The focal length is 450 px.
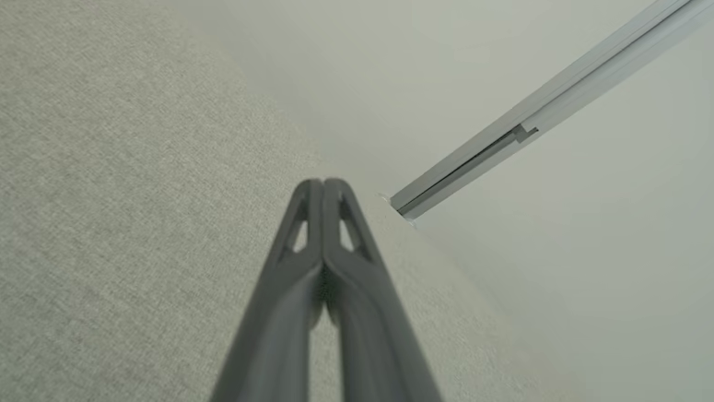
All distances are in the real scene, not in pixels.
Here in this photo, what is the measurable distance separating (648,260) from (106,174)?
88.8 centimetres

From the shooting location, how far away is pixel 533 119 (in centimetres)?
72.4

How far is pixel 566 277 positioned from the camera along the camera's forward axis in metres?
0.871

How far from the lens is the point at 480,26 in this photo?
0.653 meters

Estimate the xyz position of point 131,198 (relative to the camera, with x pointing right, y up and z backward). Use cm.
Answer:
(-11.8, 0.1, -23.1)

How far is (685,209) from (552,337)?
13.84 inches

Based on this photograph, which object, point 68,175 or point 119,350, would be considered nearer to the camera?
point 119,350

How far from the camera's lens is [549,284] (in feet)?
2.906

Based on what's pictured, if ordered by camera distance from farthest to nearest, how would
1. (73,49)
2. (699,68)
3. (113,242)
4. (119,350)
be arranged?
(699,68), (73,49), (113,242), (119,350)

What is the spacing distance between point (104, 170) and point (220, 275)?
0.269 ft

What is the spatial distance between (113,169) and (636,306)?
946 mm

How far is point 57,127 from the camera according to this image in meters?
0.221

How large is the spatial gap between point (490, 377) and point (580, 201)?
0.486 m

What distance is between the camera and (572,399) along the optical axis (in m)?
0.541

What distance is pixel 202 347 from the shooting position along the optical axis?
0.706 ft

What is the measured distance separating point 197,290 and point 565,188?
2.294 feet

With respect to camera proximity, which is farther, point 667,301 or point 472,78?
point 667,301

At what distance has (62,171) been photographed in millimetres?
210

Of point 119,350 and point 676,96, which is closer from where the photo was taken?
point 119,350

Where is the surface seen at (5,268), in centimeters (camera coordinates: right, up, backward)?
(-13.8, -2.7, -17.1)

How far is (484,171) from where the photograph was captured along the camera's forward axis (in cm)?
77.9

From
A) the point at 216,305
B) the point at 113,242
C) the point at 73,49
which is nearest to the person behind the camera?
the point at 113,242

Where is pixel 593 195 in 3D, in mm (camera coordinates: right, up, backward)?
(394, 10, -778)
